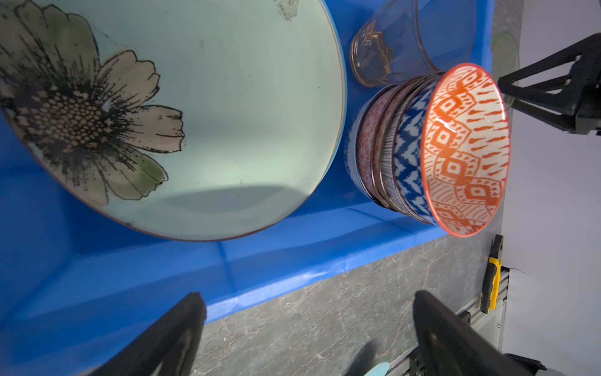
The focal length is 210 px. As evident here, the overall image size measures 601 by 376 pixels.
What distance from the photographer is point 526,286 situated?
0.549 metres

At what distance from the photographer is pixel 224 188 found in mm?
162

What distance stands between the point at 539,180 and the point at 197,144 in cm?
68.9

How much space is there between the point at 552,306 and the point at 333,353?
2.013 feet

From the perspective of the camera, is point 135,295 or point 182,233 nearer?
point 135,295

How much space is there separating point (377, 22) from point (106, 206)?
0.255m

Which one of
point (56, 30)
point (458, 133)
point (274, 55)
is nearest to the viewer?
point (56, 30)

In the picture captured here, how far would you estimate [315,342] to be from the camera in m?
0.270

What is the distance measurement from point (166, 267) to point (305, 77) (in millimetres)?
164

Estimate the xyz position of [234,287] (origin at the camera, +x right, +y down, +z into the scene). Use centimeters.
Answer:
(-3.8, 5.2, 11.5)

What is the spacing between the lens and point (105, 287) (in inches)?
4.58

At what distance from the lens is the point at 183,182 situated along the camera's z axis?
0.149 metres

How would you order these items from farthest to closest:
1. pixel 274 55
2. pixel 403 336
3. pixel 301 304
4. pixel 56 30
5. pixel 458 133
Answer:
pixel 403 336, pixel 301 304, pixel 458 133, pixel 274 55, pixel 56 30

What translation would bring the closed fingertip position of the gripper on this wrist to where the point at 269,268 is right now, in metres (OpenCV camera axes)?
(-0.021, -0.002, 0.036)

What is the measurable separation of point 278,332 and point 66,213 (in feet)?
0.709

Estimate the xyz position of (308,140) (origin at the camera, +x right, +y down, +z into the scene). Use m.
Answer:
(0.004, -0.035, 0.184)

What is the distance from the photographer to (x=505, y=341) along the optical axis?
606 millimetres

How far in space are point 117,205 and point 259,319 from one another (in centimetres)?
17.3

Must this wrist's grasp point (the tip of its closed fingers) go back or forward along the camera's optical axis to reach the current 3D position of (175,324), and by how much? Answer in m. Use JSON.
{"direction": "back", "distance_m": 0.018}

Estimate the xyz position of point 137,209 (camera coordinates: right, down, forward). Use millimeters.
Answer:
(-104, 14, 132)

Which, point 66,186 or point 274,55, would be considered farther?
point 274,55

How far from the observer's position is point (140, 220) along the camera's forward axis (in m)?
0.131

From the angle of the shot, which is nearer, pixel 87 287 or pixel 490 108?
pixel 87 287

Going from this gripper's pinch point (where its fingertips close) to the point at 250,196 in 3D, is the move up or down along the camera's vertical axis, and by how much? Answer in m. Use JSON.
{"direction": "up", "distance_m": 0.042}

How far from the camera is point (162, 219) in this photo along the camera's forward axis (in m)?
0.138

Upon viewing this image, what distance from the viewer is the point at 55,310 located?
100 millimetres

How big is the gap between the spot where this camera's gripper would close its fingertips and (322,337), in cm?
22.7
